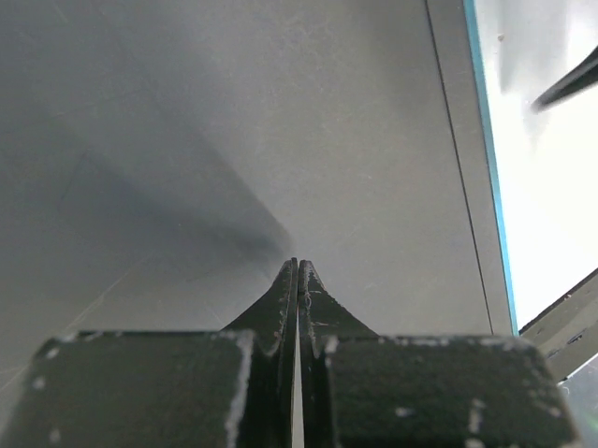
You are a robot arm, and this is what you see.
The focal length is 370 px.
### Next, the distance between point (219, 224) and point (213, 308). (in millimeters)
About 41mm

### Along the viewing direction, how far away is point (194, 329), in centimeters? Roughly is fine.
About 17cm

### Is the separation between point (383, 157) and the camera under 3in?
No

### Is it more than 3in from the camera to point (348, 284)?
Yes

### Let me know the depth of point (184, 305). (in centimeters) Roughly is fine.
About 16cm

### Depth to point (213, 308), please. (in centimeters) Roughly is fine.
About 16cm

